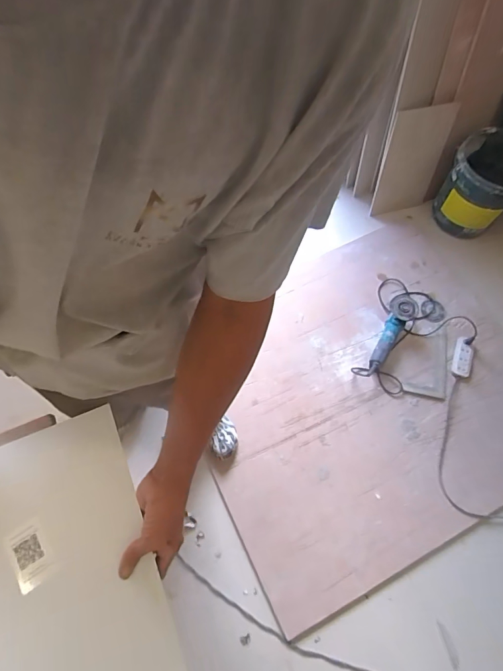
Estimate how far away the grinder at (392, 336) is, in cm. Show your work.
Edges: (403, 292), (374, 372)
Physical size ≈ 31.4 cm
Size in the image = √((403 − 374)² + (372 − 292)²) = 85 px
Focal length ≈ 380 px
Depth = focal length × physical size ÷ size in the image = 380 × 31.4 ÷ 85 = 140.4 cm
